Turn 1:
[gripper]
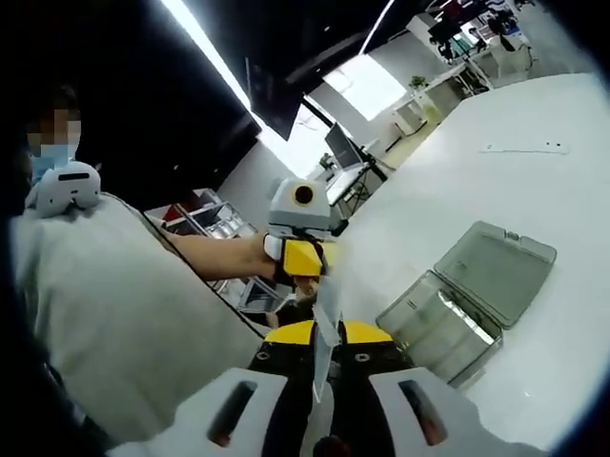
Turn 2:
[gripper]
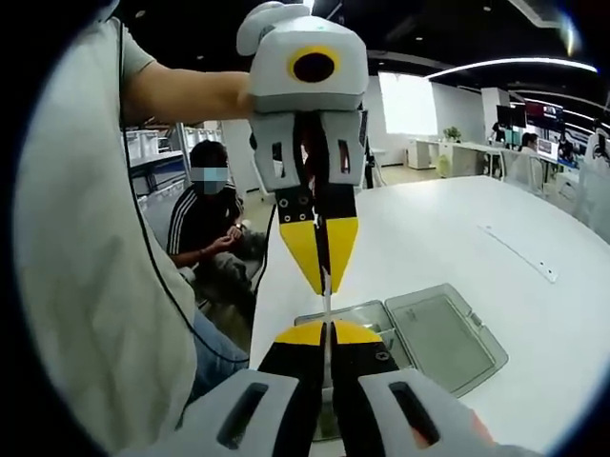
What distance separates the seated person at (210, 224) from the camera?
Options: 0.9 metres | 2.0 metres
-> 0.9 metres
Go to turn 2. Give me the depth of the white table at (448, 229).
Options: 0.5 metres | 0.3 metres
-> 0.5 metres
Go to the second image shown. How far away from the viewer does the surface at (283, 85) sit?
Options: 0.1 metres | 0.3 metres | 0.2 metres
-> 0.1 metres
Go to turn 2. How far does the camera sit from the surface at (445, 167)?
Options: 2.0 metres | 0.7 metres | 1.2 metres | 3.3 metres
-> 3.3 metres
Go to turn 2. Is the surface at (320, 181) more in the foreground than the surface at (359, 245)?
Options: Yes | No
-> Yes
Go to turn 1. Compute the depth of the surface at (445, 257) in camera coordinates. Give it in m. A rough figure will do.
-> 0.3 metres
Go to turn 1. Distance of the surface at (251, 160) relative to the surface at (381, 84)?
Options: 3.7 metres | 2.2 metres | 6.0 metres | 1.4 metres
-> 3.7 metres
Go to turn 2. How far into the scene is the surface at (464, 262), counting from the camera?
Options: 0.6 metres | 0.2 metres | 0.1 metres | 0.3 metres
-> 0.3 metres
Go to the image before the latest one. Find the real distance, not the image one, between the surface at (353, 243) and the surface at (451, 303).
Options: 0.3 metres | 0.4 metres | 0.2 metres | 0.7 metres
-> 0.4 metres
